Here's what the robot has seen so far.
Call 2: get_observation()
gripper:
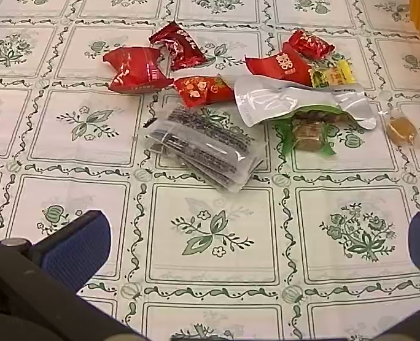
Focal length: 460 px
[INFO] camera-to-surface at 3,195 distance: 31.7 cm.
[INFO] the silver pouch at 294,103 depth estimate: 33.9 cm.
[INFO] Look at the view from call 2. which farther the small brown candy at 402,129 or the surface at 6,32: The surface at 6,32.
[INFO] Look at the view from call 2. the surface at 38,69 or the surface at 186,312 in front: The surface at 186,312.
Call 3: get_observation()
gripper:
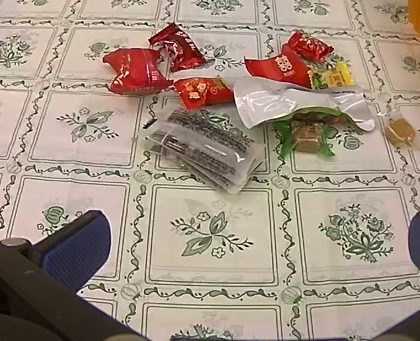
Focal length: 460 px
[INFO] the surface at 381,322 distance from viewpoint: 27.2 cm.
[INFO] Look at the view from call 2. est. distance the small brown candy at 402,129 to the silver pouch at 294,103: 9.5 cm.
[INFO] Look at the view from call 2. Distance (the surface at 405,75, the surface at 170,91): 21.9 cm.
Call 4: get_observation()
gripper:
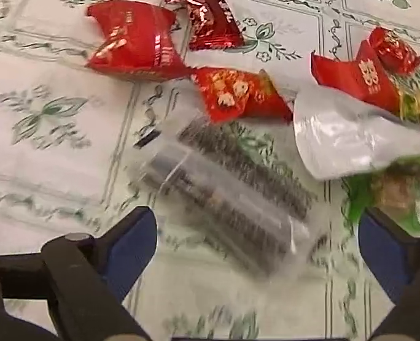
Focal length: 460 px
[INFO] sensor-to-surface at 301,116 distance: 21.0 cm.
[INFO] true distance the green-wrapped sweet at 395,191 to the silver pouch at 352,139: 3.4 cm.
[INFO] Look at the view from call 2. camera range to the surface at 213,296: 28.2 cm.
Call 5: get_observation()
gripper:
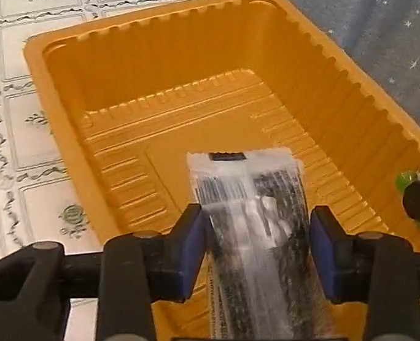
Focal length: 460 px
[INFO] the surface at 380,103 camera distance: 29.5 cm.
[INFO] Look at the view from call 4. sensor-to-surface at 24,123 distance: 20.6 cm.
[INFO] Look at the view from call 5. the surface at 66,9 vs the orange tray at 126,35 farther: The surface at 66,9.
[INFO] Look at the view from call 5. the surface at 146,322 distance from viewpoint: 7.3 cm.
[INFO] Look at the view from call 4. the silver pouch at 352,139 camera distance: 20.9 cm.
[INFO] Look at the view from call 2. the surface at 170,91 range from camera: 38.1 cm.
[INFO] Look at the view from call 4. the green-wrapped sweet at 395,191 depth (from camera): 20.8 cm.
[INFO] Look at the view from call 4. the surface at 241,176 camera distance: 19.1 cm.
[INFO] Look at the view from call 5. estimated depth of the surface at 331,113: 33.1 cm.
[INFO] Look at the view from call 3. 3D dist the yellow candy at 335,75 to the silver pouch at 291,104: 6.4 cm.
